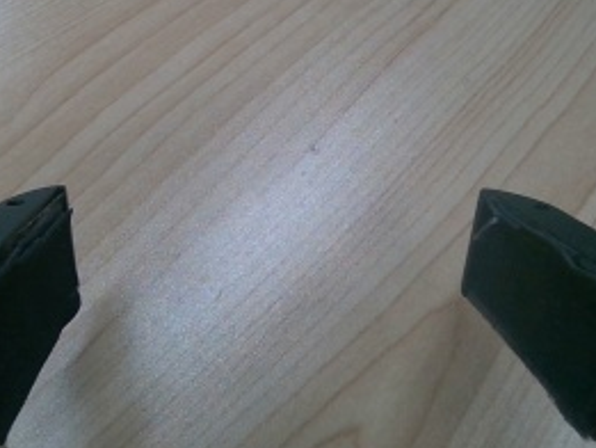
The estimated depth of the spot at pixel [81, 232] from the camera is 0.121 m.
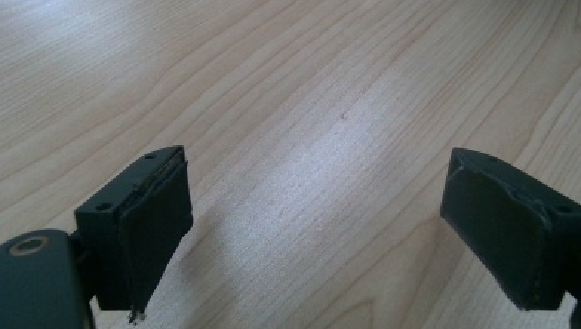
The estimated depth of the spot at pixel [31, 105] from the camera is 0.140 m.
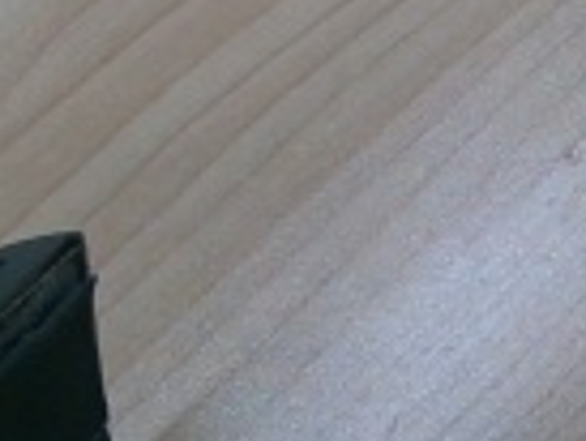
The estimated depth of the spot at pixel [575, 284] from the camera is 0.125 m.
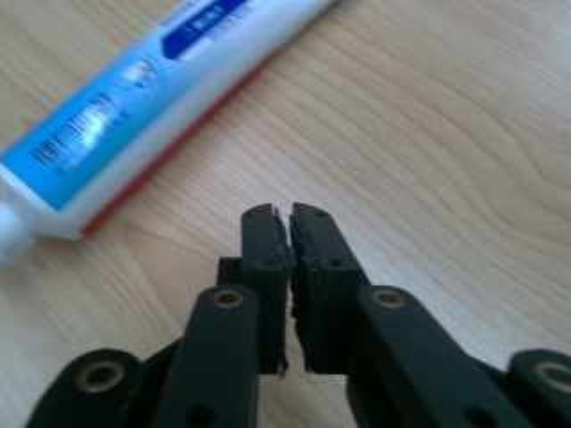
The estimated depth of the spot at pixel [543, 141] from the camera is 0.163 m.
